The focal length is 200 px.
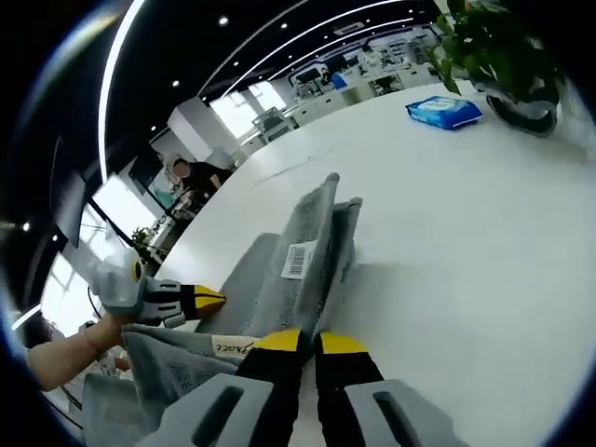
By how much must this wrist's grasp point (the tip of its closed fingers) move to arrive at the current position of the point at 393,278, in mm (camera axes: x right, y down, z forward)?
(65, -18, 30)

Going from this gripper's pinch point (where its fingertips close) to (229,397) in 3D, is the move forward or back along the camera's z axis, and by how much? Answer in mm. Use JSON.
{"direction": "back", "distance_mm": 81}

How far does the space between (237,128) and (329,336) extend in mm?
5125

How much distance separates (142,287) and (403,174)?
40.2 cm

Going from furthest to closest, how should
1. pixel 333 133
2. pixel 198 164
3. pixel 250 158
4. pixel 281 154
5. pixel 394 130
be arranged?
1. pixel 198 164
2. pixel 250 158
3. pixel 281 154
4. pixel 333 133
5. pixel 394 130

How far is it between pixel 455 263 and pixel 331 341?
123 mm

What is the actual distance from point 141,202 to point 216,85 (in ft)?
10.118

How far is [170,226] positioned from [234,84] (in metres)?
4.285

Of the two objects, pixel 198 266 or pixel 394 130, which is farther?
pixel 198 266

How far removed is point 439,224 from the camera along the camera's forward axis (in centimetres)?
16.3

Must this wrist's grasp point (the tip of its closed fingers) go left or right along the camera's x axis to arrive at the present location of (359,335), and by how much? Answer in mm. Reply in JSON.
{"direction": "right", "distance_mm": 32}

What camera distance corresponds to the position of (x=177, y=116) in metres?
2.620

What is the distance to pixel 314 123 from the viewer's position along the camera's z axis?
90.0 cm

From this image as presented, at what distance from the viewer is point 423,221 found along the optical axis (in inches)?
7.02

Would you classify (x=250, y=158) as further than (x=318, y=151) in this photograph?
Yes

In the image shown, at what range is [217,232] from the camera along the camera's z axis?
19.57 inches

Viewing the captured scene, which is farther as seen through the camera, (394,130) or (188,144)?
(188,144)

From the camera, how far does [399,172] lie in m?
0.254

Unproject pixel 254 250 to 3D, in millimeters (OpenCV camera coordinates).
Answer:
(-83, 23, 309)

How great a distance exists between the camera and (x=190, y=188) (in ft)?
6.004

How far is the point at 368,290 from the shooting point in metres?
0.164

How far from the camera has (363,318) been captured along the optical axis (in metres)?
0.148

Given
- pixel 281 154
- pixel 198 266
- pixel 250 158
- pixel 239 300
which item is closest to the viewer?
pixel 239 300

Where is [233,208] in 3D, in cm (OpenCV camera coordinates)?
(-22.1, -8.6, 56.2)

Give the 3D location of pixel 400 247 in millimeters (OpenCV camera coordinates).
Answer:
(91, 10, 174)

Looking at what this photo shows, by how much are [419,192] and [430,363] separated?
0.189 metres

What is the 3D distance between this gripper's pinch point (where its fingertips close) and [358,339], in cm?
4.2
